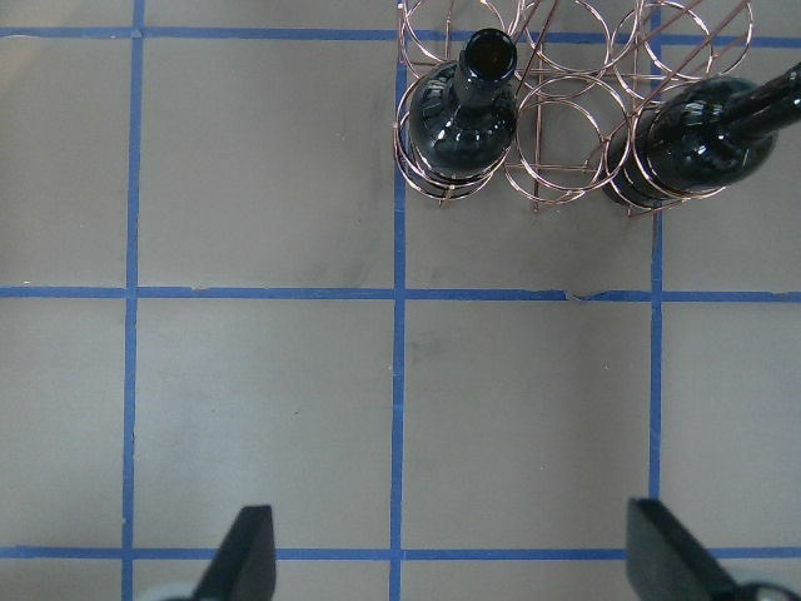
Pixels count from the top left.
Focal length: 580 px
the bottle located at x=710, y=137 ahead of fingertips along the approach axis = 8.2in
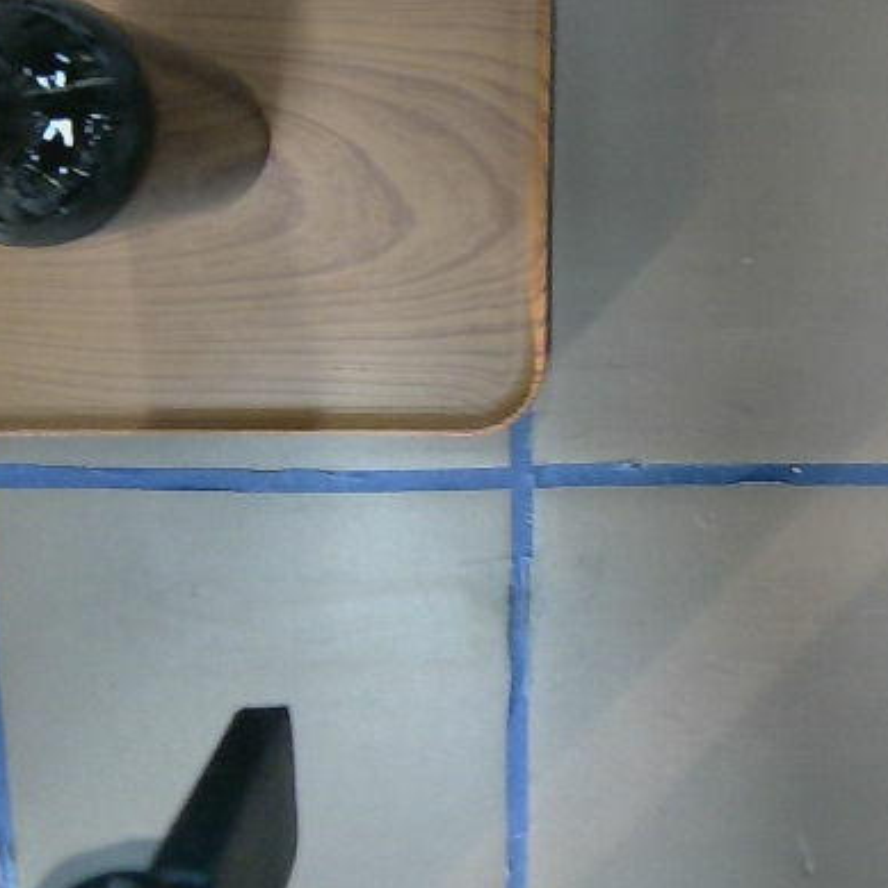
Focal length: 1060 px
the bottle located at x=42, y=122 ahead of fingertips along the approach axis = 4.9in
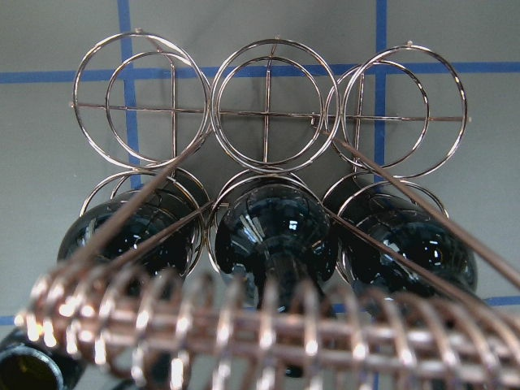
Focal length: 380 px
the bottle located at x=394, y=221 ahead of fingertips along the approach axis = 2.2in
